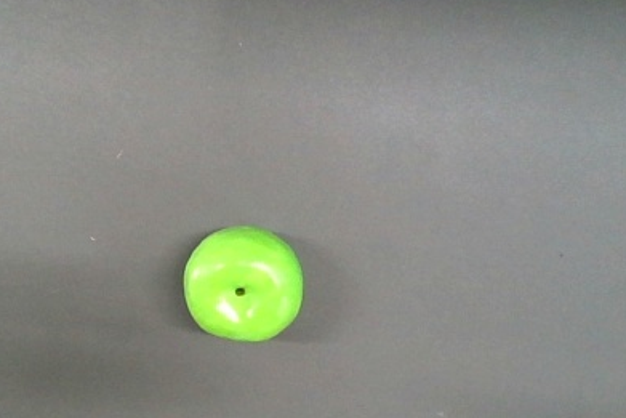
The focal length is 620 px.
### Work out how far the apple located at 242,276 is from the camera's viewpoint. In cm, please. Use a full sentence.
The estimated depth of the apple located at 242,276 from the camera is 38.0 cm.

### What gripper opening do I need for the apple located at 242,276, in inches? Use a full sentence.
The breadth of the apple located at 242,276 is about 2.9 in.

